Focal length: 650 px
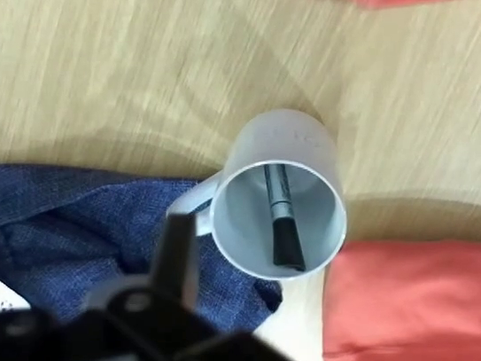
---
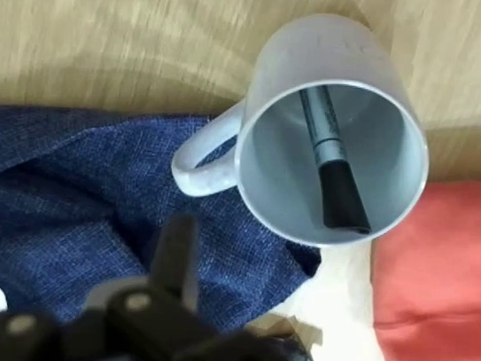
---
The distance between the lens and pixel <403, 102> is 0.300 m.
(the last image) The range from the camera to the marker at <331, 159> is 0.352 m.
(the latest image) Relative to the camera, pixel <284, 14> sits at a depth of 0.389 m.
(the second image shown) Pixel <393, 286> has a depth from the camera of 0.457 m.
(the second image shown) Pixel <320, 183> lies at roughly 0.364 m from the camera.
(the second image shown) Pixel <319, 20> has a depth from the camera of 0.367 m.
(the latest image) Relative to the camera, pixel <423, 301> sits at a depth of 0.453 m.
